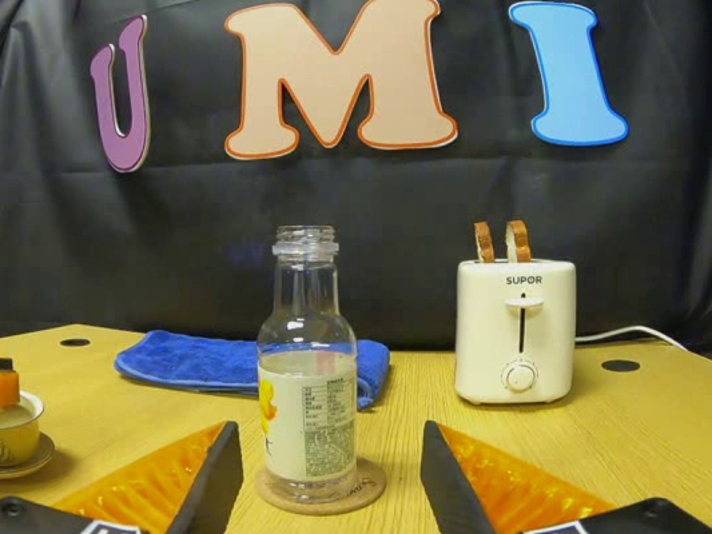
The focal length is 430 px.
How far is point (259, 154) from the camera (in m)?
0.665
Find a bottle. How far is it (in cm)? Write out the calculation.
Location: (305, 381)
Opposite edges: (258, 364), (356, 363)
Size in pixels = sqrt((356 - 258)^2 + (364 - 363)^2) = 98 px
Real size ≈ 5.5 cm
Distance from the camera = focal length * real size / size in pixels = 430 * 5.5 / 98 = 24.1 cm
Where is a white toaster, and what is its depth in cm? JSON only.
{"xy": [513, 329], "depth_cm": 37.8}
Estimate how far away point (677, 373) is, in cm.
39.1
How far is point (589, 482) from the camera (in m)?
0.217
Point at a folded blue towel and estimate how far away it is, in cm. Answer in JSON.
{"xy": [193, 358], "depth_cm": 48.8}
